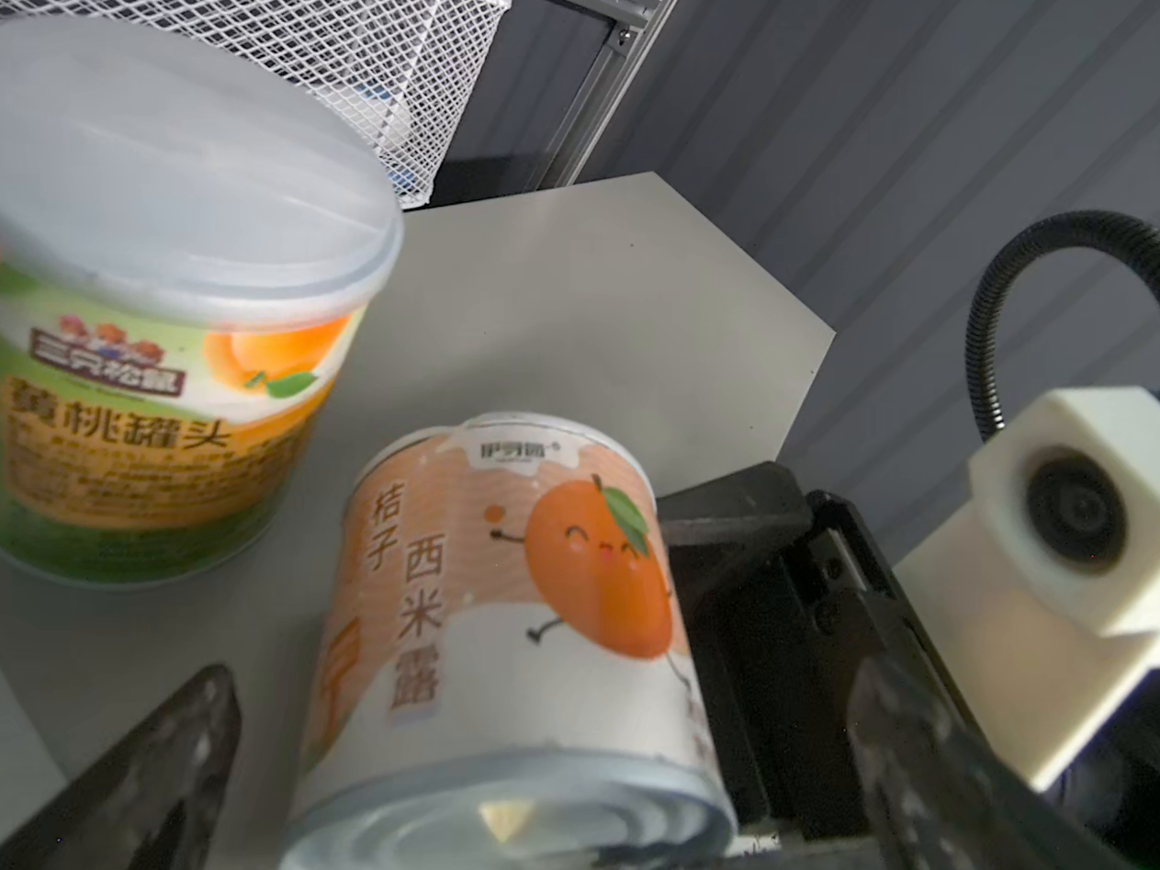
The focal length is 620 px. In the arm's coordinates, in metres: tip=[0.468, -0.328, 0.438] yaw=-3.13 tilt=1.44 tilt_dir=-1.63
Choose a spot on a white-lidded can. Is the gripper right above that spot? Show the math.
White-lidded can: pixel (146, 288)
Spot straight below the gripper: (536, 701)
Offset right in the picture ≈ -0.073 m
Offset up in the picture ≈ 0.031 m
Picture right, in the arm's axes = (cos(yaw), sin(yaw)) = (cos(-3.13), sin(-3.13)) = (-1.000, -0.012)
Picture up, in the arm's axes = (-sin(yaw), cos(yaw)) = (0.012, -1.000)
Move = offset right × picture right + offset up × picture up = -0.073 × (-1.000, -0.012) + 0.031 × (0.012, -1.000) = (0.073, -0.030) m
Goal = tip + move = (0.468, -0.328) + (0.073, -0.030) = (0.541, -0.358) m
Distance to move = √(0.073² + (-0.030)²) = 0.079 m
Lined up (within 0.02 m)? 0.079 ≥ 0.02, so no
